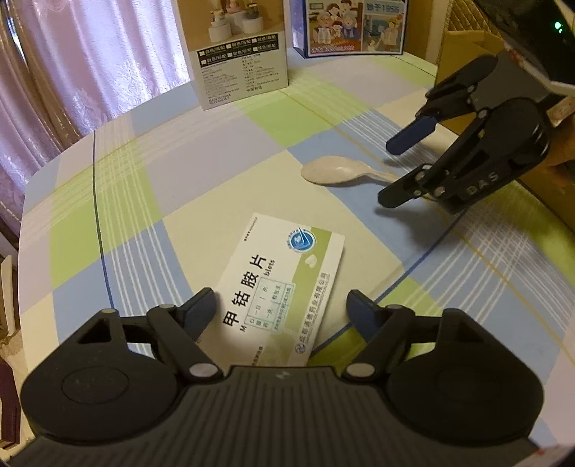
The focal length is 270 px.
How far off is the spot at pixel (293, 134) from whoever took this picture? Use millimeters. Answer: 290
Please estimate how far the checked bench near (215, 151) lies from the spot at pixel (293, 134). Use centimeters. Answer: 8.9
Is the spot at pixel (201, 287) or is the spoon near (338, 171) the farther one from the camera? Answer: spoon near (338, 171)
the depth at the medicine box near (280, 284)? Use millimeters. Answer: 165
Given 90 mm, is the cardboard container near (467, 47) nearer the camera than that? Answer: no
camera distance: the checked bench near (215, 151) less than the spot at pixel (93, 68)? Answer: yes
